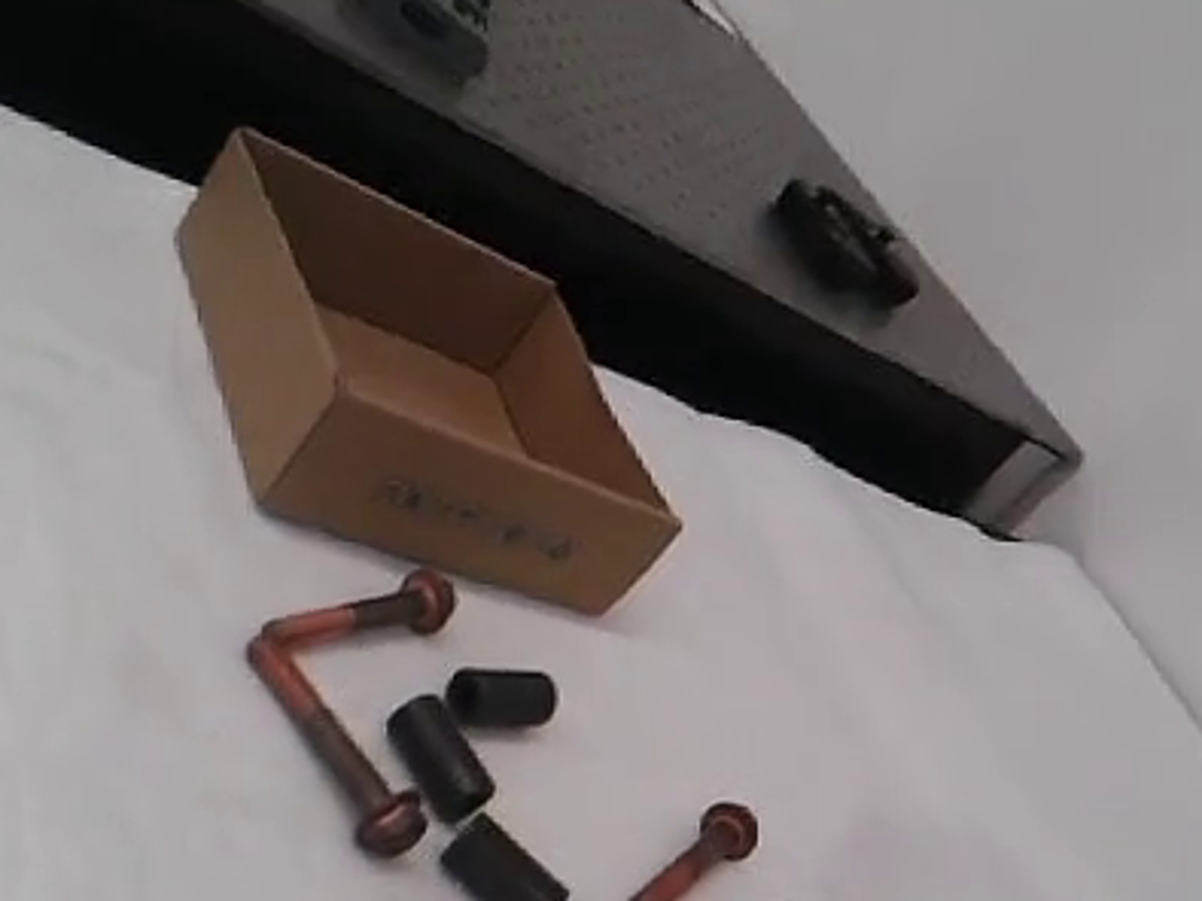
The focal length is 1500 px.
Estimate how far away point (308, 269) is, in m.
0.58
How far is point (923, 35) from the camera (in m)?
1.22
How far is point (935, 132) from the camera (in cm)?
120.2
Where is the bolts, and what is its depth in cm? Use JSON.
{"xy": [324, 729], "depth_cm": 39.9}
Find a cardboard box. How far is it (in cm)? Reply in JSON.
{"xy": [427, 503], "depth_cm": 47.7}
